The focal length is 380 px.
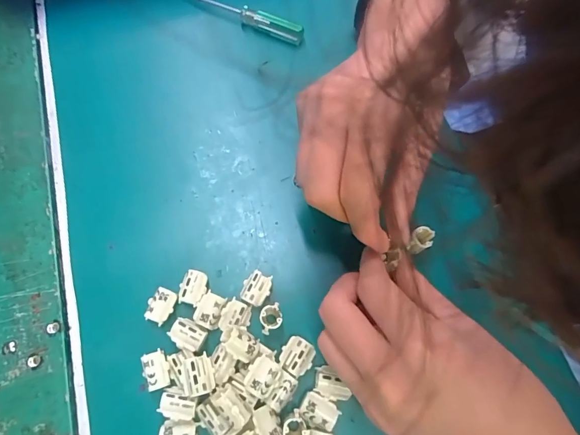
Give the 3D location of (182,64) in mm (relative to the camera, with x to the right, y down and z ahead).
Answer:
(-94, -133, 324)

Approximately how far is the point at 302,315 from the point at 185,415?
0.09 meters

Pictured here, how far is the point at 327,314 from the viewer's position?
22.1 centimetres

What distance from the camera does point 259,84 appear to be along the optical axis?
0.32 metres

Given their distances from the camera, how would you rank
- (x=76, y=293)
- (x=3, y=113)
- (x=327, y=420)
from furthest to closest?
(x=3, y=113), (x=76, y=293), (x=327, y=420)

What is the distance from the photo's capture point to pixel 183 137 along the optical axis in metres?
0.29

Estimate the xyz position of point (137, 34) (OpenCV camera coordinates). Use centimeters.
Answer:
(-13.7, -16.4, 33.2)

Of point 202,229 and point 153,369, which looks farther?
point 202,229

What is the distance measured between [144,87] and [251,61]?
0.307ft

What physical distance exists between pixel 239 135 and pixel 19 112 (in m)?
0.18

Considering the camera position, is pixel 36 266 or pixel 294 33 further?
pixel 294 33

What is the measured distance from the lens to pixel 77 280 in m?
0.26

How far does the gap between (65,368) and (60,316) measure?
0.03 m

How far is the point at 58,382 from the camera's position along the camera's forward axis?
233mm

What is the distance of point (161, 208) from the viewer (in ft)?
0.91

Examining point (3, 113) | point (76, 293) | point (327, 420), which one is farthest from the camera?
point (3, 113)

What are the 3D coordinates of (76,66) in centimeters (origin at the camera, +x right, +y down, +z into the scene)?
(-18.4, -13.0, 31.4)

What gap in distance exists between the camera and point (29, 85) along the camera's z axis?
301 millimetres

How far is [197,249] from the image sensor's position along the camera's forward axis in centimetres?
27.0

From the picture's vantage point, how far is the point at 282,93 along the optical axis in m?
0.31

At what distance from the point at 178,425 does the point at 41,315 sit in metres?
0.12
